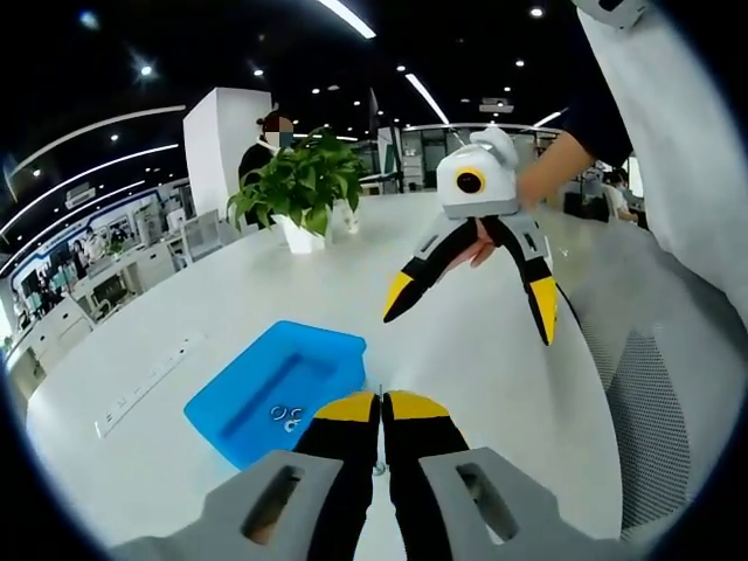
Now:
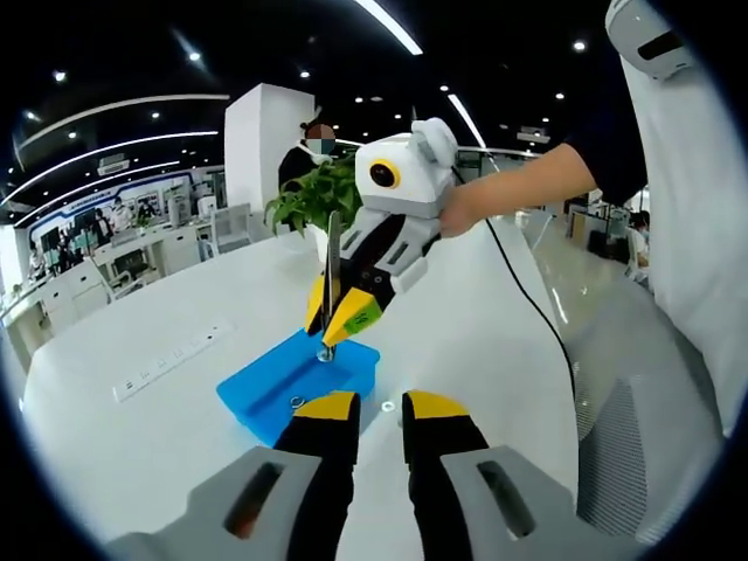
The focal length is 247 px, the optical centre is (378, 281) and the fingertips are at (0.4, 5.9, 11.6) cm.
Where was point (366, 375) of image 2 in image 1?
[352, 368]
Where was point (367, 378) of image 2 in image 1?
[354, 370]
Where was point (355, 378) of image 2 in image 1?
[340, 372]
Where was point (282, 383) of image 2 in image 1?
[259, 393]
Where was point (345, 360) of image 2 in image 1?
[327, 354]
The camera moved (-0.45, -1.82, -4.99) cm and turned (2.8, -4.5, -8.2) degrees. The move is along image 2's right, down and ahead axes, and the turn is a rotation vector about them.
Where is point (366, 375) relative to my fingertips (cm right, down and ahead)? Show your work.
In image 1: (352, 368)
Lens distortion: small
Without the rotation = (352, 368) rotated by (-2.8, 4.5, 8.2) degrees = (358, 378)
Parallax in x = 358 − 366 = -8 px, too small to triangulate
Estimated depth ≈ 26.7 cm
Right of the camera ≈ -1.4 cm
Down from the camera ≈ 10.8 cm
From the fingertips = (right, down, depth) − fingertips = (-1.4, 10.8, 26.7) − (0.4, 5.9, 11.6) = (-1.8, 4.9, 15.1) cm
Between the fingers? no
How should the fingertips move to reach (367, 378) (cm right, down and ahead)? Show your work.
In image 1: (354, 370)
Lens distortion: small
Without the rotation = (354, 370) rotated by (-2.8, 4.5, 8.2) degrees = (360, 380)
Parallax in x = 360 − 367 = -7 px, too small to triangulate
Estimated depth ≈ 27.1 cm
Right of the camera ≈ -1.3 cm
Down from the camera ≈ 11.2 cm
From the fingertips = (right, down, depth) − fingertips = (-1.3, 11.2, 27.1) − (0.4, 5.9, 11.6) = (-1.7, 5.3, 15.5) cm
Between the fingers? no
